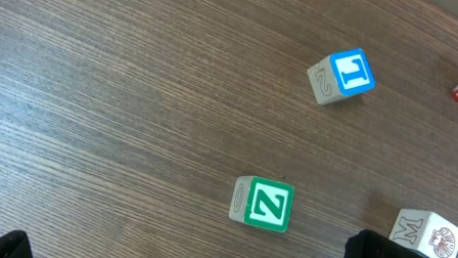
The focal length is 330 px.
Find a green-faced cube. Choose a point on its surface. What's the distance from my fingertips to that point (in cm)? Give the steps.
Where the fingertips would meet: pixel (192, 248), depth ≈ 9.5 cm
Green-faced cube: pixel (261, 205), depth ≈ 20.8 cm
Ahead = object depth - fingertip depth = 20.8 - 9.5 = 11.3 cm
Right of the fingertips ≈ 4.2 cm
Down from the fingertips ≈ 1.3 cm
Total distance = sqrt(ahead^2 + right^2 + down^2) = sqrt(11.3^2 + 4.2^2 + 1.3^2) = 12.1 cm
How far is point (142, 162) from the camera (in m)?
0.230
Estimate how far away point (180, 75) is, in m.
0.247
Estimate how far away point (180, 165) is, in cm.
23.5
